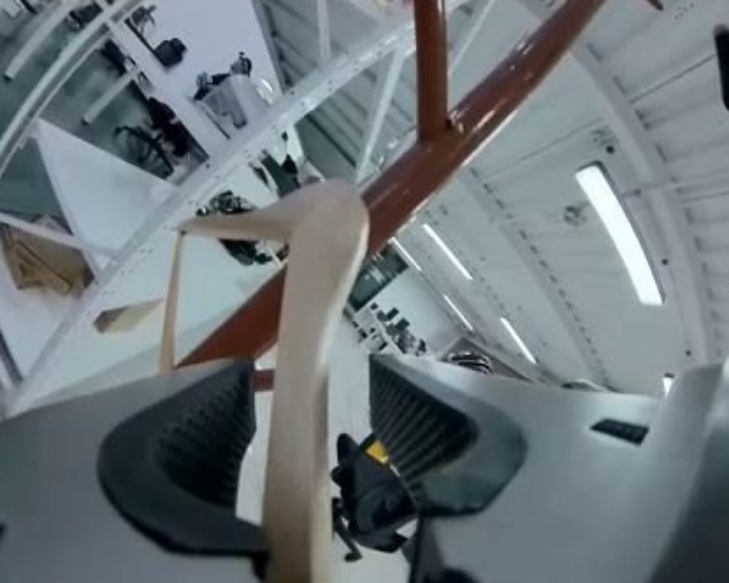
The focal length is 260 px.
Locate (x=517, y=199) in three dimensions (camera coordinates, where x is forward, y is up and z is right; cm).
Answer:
(288.0, 100.7, 184.2)

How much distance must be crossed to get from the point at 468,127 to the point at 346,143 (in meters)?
1.214

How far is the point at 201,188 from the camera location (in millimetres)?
345

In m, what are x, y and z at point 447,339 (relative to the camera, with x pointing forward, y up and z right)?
(5.462, -0.993, 1.661)

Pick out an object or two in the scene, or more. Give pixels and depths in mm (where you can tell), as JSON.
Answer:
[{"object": "brown coat rack", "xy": [515, 76], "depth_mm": 139}, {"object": "pale wooden clothes hanger", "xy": [322, 288]}]

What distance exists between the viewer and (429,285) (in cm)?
536.8

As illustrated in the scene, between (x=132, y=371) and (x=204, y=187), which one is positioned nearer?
(x=204, y=187)

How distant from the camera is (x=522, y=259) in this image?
3.409 meters

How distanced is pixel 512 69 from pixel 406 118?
1471mm

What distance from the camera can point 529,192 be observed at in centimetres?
262.2

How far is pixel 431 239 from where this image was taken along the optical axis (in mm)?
5312

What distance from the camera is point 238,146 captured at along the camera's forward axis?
33.7 centimetres

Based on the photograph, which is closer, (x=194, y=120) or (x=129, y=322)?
(x=194, y=120)

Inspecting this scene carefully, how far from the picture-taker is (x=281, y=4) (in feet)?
1.668

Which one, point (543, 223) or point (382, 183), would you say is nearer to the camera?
point (382, 183)

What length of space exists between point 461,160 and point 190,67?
15.889 ft

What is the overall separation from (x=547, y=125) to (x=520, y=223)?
1.581 m

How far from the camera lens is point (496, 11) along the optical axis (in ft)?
3.783
